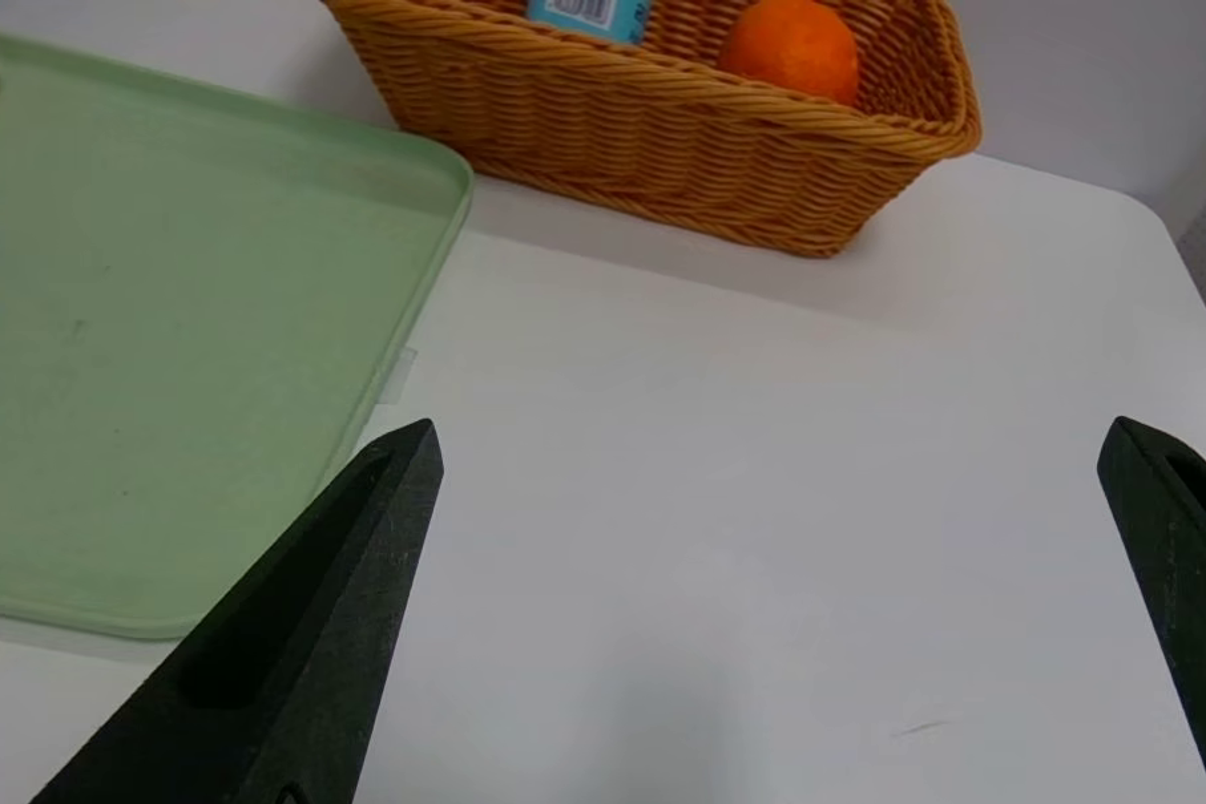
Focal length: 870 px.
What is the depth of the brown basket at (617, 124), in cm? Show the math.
Real span ≈ 26.2 cm
Opposite edges: (403, 128), (979, 128)
Span in pixels = 979 − 403 = 576 px
Depth = focal length × real span ÷ span in pixels = 870 × 26.2 ÷ 576 = 39.6 cm
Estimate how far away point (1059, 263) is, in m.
0.494
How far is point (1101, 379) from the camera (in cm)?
42.9
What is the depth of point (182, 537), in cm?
25.9
